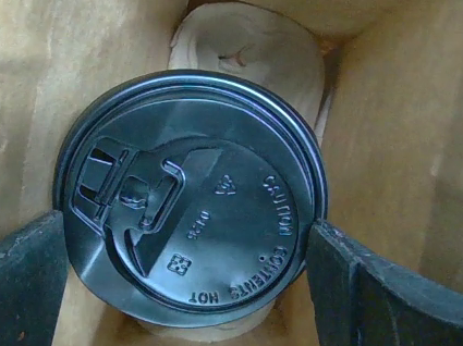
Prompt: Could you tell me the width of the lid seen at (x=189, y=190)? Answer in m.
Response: 0.082 meters

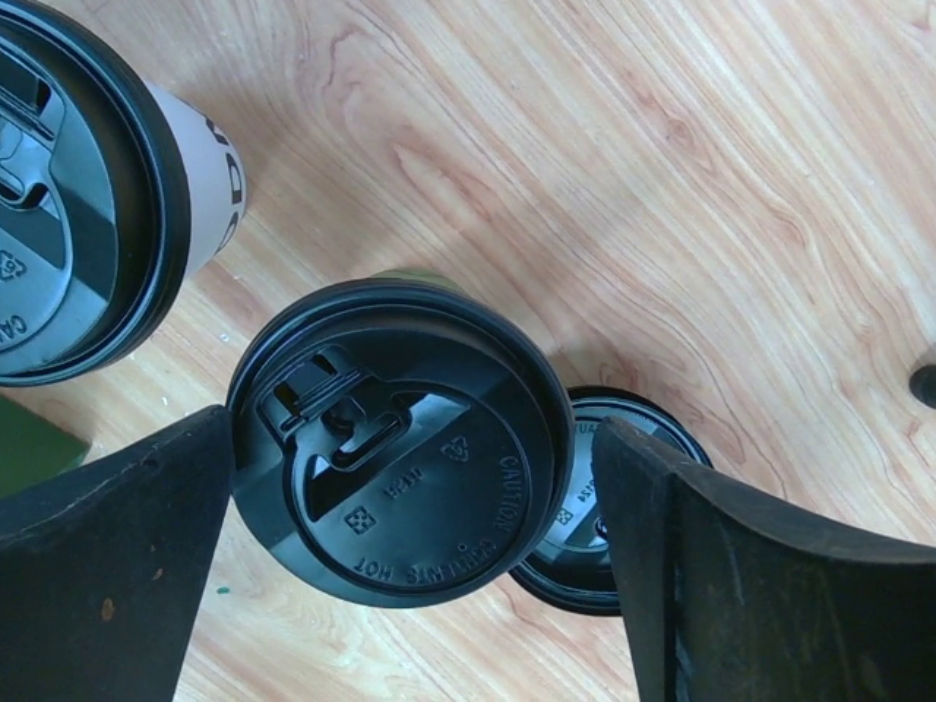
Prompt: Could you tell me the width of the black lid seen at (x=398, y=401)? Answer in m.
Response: 0.081 meters

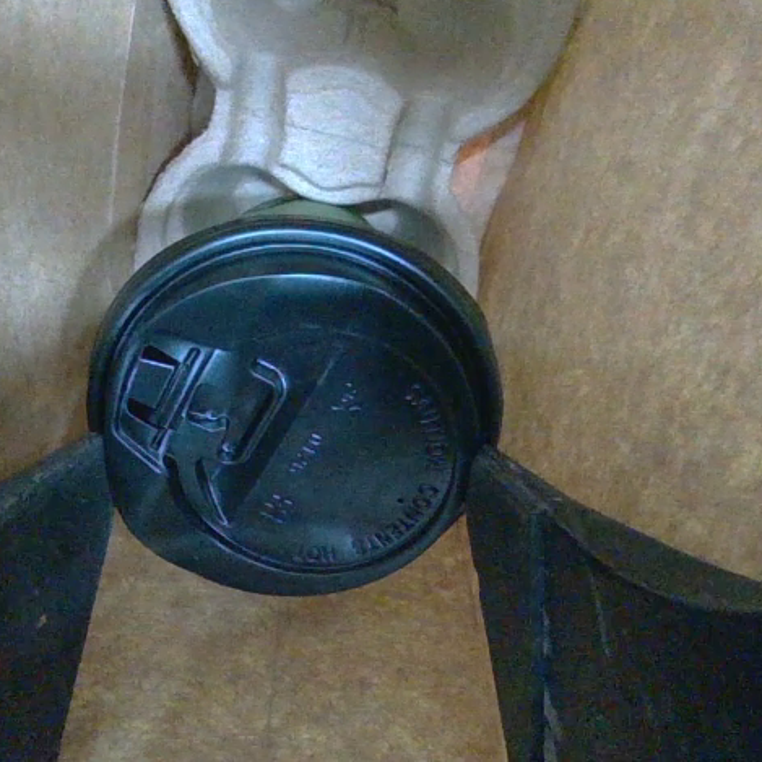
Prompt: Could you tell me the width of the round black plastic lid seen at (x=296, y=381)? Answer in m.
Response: 0.081 meters

